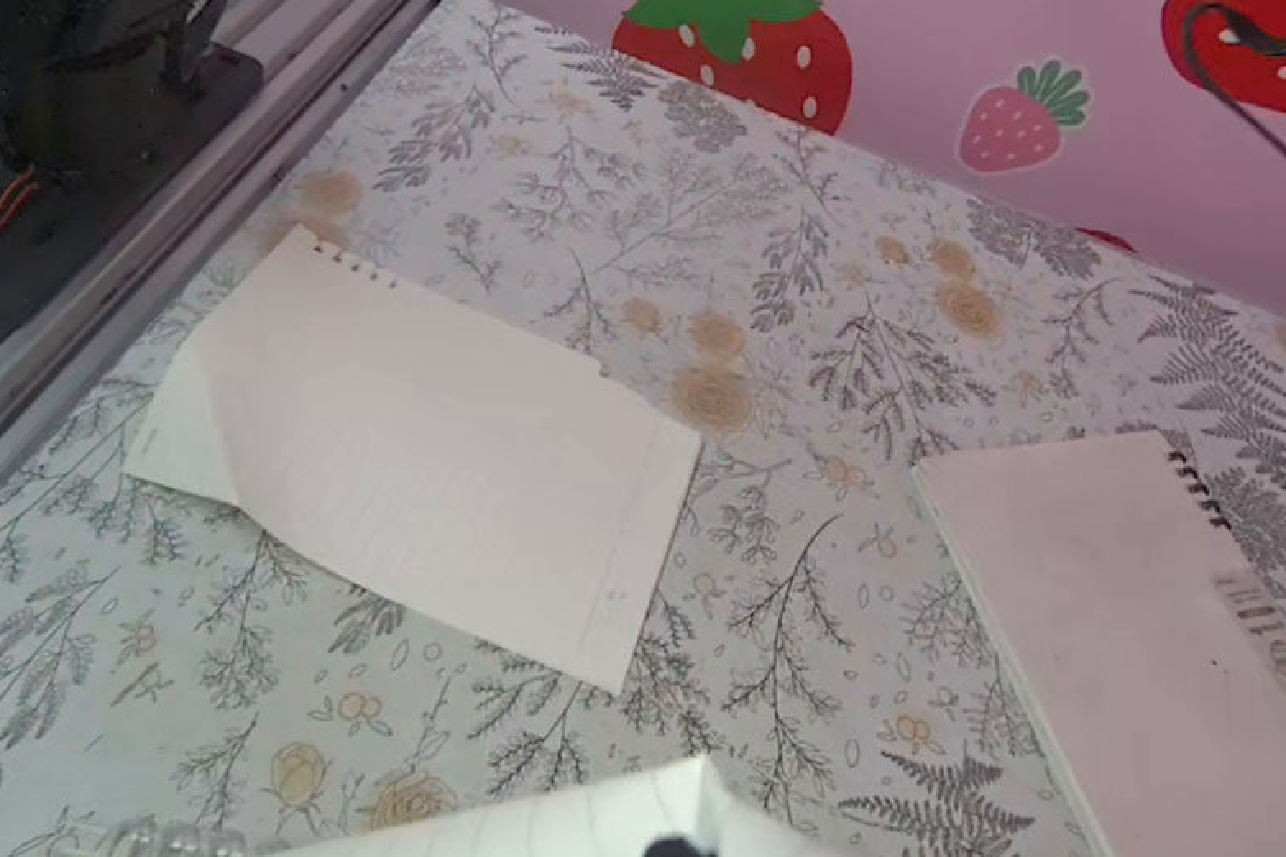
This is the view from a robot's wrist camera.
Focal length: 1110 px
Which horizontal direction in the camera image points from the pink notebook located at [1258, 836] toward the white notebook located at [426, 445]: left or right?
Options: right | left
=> left
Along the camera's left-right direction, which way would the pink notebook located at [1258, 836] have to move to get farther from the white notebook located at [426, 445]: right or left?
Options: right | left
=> right
